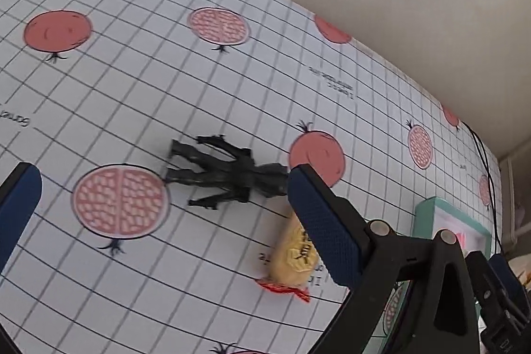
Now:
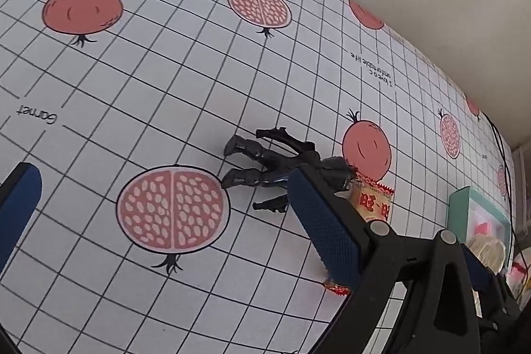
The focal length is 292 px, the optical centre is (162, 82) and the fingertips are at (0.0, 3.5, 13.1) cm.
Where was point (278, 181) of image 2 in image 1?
[214, 182]
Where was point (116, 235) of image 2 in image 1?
[70, 219]
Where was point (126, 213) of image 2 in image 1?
[79, 201]
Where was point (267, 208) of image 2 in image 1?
[201, 205]
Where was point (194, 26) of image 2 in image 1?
[153, 45]
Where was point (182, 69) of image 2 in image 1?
[138, 83]
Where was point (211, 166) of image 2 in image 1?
[155, 166]
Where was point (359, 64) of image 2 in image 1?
[318, 77]
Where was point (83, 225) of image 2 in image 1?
[44, 209]
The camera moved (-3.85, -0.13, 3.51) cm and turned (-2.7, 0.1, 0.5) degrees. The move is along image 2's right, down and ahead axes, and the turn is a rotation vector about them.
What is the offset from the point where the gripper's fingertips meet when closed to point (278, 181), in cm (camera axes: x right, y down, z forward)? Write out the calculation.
Match in image 1: (214, 182)
Lens distortion: too large to triangulate
Estimated depth ≈ 17.5 cm
Right of the camera ≈ 7.7 cm
Down from the camera ≈ 6.6 cm
From the fingertips = (right, down, depth) - fingertips = (7.7, 6.6, 17.5) - (0.0, 3.5, 13.1) = (7.7, 3.1, 4.4) cm
Between the fingers? no
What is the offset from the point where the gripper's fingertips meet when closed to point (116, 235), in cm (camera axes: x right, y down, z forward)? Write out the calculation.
Match in image 1: (70, 219)
Lens distortion: too large to triangulate
Estimated depth ≈ 15.9 cm
Right of the camera ≈ -2.8 cm
Down from the camera ≈ 9.3 cm
From the fingertips = (right, down, depth) - fingertips = (-2.8, 9.3, 15.9) - (0.0, 3.5, 13.1) = (-2.8, 5.8, 2.8) cm
Between the fingers? no
